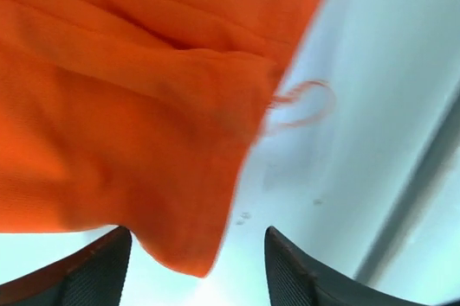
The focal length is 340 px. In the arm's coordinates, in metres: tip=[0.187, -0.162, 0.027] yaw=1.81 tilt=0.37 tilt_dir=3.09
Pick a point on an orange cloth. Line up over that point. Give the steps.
Orange cloth: pixel (93, 105)
Going straight down, the gripper lands at: (193, 223)
Error right in the image ~ -0.038 m
Error up in the image ~ 0.052 m
Image right, in the arm's axes = (cos(yaw), sin(yaw)) = (cos(1.81), sin(1.81)) = (-0.237, 0.972)
Image up, in the arm's axes = (-sin(yaw), cos(yaw)) = (-0.972, -0.237)
Move = error right * image right + error up * image up = -0.038 * (-0.237, 0.972) + 0.052 * (-0.972, -0.237) = (-0.042, -0.049) m
New position = tip + move = (0.187, -0.162) + (-0.042, -0.049) = (0.145, -0.211) m
Length of the move = sqrt((-0.042)**2 + (-0.049)**2) = 0.065 m
Lined up before moving (within 0.02 m)? 0.065 >= 0.02, so no
